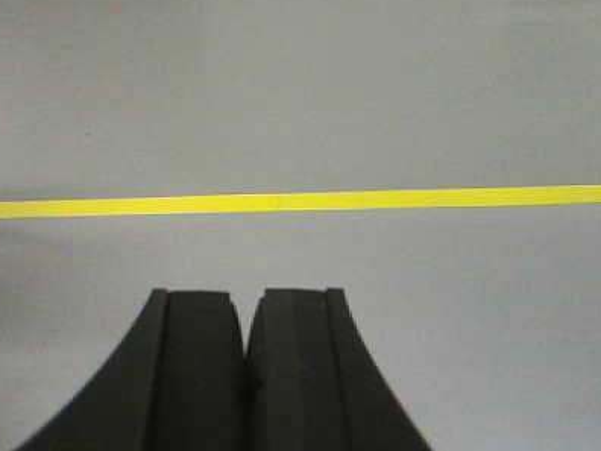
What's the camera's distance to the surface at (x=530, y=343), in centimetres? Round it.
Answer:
It's roughly 126 centimetres from the lens.
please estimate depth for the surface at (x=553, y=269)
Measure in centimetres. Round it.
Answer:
138 centimetres from the camera.
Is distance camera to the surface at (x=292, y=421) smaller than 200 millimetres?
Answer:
yes
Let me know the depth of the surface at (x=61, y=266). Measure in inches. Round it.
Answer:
Somewhere near 56 inches.
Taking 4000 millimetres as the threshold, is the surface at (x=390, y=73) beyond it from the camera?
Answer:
no
